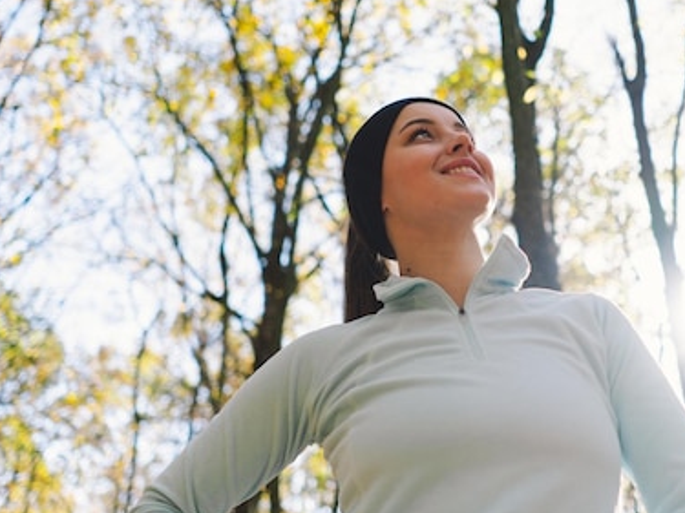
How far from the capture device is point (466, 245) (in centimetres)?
182

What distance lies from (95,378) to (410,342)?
15788mm

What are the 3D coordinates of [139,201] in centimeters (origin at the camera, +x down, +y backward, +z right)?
(-71, -1163, -258)

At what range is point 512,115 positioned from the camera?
4.77 meters

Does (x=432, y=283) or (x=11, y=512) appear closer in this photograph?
(x=432, y=283)

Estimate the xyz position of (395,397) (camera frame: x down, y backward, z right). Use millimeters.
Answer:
(234, -1476, 89)

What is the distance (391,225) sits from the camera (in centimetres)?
194

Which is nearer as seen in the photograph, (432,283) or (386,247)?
(432,283)

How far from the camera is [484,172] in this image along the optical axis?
185 cm

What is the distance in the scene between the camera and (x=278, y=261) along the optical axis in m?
8.66

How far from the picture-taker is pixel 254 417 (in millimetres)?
1620

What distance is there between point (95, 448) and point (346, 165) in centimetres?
1637

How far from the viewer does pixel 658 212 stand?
7657 mm

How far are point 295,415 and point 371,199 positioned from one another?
58 centimetres

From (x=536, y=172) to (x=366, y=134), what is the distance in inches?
113

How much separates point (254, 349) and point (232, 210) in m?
2.09

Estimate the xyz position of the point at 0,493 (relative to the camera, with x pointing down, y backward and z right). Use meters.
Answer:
(3.69, -14.49, -5.28)

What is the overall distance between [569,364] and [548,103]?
38.1ft

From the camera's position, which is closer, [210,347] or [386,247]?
[386,247]

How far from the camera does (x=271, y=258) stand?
8.69 metres

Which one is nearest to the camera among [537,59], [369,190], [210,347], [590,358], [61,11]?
[590,358]

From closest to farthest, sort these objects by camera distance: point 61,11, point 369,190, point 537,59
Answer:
point 369,190 → point 537,59 → point 61,11

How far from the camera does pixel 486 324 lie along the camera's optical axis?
1.59 m
